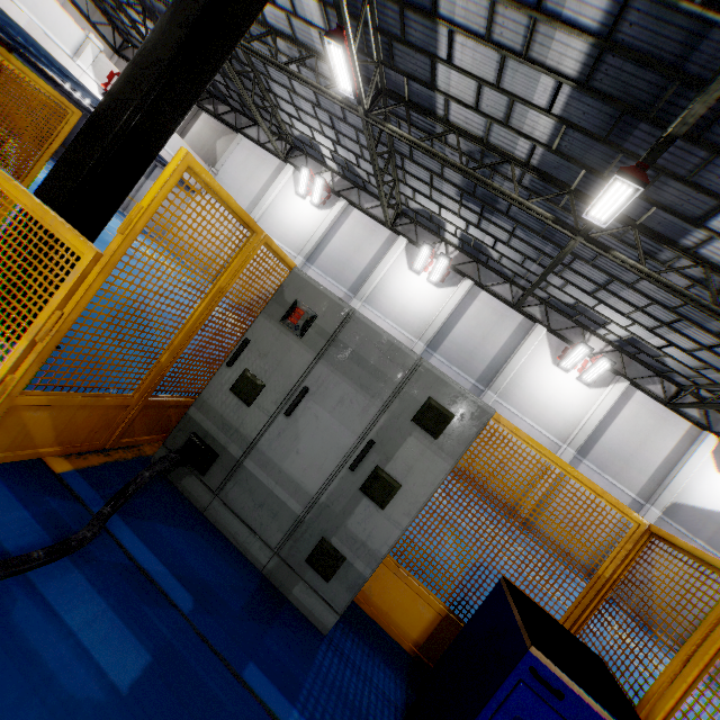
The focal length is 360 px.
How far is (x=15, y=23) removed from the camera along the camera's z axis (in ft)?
39.3

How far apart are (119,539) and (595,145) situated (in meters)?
11.3

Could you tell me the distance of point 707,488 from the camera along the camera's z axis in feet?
49.2

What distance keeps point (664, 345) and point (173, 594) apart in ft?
57.0

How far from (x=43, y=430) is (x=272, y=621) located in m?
2.07

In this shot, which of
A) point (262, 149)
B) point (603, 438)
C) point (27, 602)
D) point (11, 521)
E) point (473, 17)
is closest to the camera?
point (27, 602)

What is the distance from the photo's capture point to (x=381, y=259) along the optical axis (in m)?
18.6

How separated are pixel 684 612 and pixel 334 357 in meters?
20.5

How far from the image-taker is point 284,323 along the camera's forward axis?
3121 millimetres

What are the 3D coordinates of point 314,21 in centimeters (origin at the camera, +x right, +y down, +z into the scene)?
(-140, -1036, 1103)

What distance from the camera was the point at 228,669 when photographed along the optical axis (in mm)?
2088

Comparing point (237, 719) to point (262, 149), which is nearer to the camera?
point (237, 719)

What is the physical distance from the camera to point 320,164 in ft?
66.2

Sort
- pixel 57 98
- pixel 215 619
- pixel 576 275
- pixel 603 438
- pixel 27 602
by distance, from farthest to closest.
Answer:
1. pixel 603 438
2. pixel 576 275
3. pixel 57 98
4. pixel 215 619
5. pixel 27 602

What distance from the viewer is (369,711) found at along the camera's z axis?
2467 millimetres

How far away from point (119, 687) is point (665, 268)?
13.8m

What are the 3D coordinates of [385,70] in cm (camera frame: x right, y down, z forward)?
(76, -873, 1085)

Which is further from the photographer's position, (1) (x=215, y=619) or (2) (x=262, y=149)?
(2) (x=262, y=149)

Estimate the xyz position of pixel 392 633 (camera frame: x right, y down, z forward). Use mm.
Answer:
(296, 2532, 3328)

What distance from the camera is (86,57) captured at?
44.5 feet

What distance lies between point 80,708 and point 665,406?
20.2 metres

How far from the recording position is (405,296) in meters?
18.3
